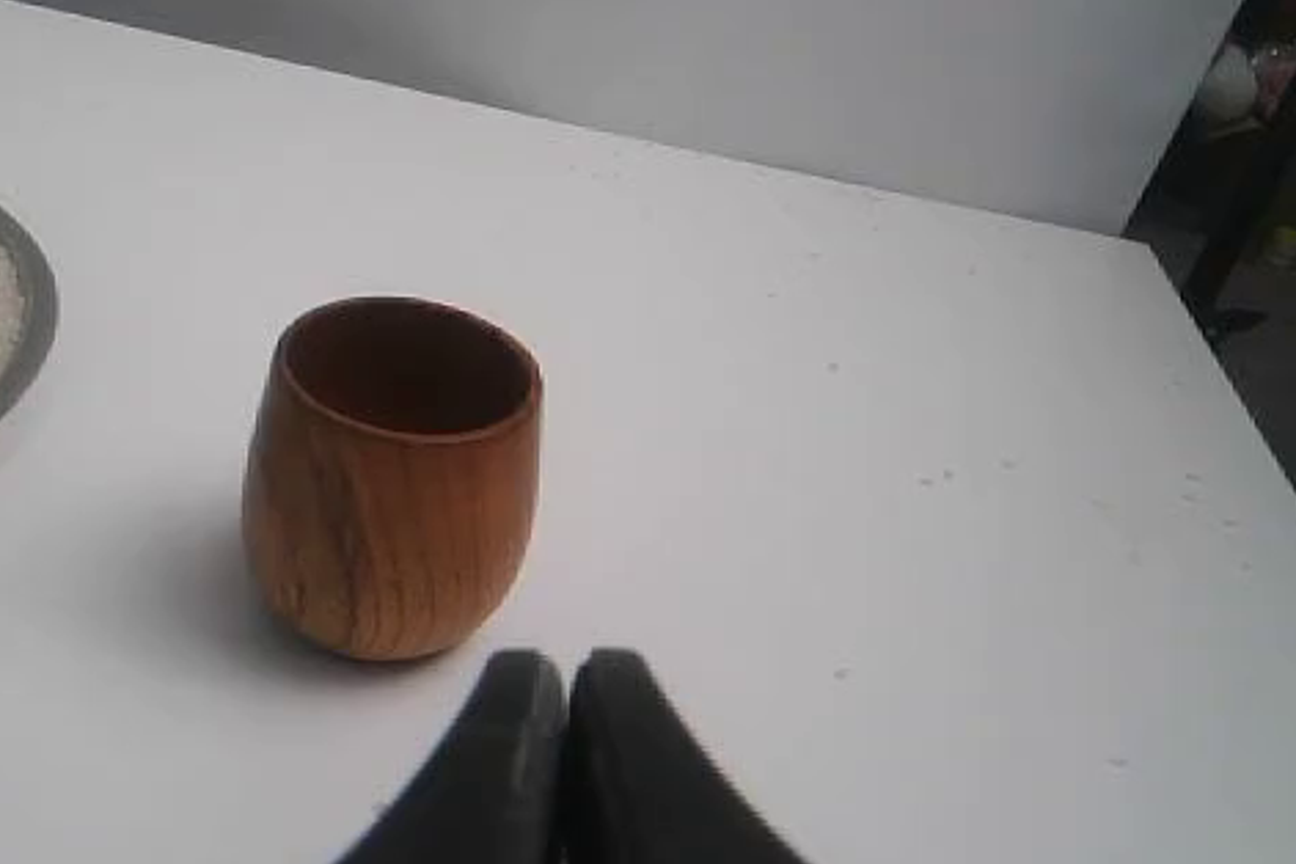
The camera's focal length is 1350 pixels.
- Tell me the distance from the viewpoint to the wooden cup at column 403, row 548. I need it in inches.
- ~13 inches
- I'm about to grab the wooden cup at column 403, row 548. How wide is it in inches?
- ~3 inches
